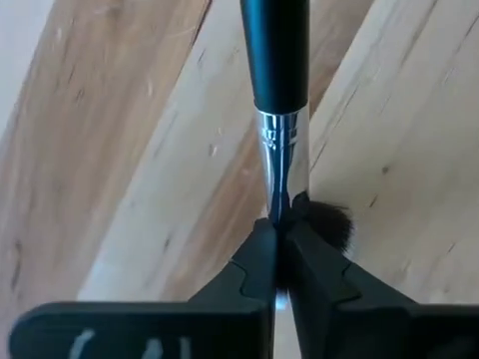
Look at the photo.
Give me the depth of the brush. Give it in inches. Reply in plain English.
The scene depth at the brush is 2.2 in.
What's the grasp width for the silver ferrule? Give it in inches. Reply in plain English.
Side to side, the width of the silver ferrule is about 0.4 in.
How far does the silver ferrule lie from the point of view of this shot? Give it in inches. Reply in plain English.
The estimated depth of the silver ferrule from the camera is 2.8 in.
